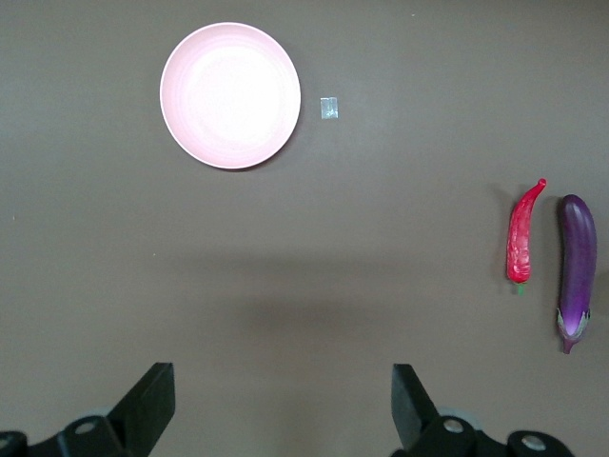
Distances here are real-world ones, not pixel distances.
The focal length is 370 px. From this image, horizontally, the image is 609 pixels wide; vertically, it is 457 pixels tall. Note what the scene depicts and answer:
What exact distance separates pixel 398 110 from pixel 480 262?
0.26 meters

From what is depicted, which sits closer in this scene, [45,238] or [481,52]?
[481,52]

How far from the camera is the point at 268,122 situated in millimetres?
532

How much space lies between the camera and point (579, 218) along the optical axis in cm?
52.8

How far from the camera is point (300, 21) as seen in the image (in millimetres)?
518

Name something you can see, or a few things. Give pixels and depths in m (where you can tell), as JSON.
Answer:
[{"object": "small clear scrap", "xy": [330, 109]}, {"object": "pink plate", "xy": [230, 94], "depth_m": 0.529}]

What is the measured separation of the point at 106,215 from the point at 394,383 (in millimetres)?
546

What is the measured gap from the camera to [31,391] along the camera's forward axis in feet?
1.99

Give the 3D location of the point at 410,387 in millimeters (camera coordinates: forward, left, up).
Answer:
(127, -36, -54)

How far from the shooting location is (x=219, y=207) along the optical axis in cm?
55.8

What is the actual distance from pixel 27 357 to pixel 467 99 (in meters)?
0.80

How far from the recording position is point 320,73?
52.8cm

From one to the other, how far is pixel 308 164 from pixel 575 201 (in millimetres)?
391

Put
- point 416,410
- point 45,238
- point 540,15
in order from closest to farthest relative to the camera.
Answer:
point 416,410, point 540,15, point 45,238

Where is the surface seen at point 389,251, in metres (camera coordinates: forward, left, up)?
(0.567, -0.126, -0.029)

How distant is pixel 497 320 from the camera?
583 mm

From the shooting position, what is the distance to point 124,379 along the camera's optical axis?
0.60m

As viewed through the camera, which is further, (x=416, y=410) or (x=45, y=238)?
(x=45, y=238)
